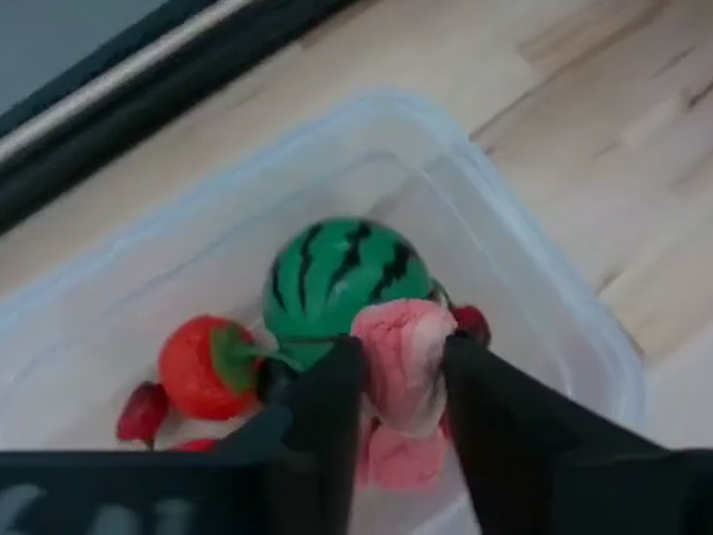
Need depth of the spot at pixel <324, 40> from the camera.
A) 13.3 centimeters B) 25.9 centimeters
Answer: B
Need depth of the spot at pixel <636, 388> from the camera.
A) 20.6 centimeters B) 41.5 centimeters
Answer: A
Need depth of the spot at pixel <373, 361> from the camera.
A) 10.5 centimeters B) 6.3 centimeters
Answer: A
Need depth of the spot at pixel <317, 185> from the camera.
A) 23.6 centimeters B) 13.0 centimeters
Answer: A
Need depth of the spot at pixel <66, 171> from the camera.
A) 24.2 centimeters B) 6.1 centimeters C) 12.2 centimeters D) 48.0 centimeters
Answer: A
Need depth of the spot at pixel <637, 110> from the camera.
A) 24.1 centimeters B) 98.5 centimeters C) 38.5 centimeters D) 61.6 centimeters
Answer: A
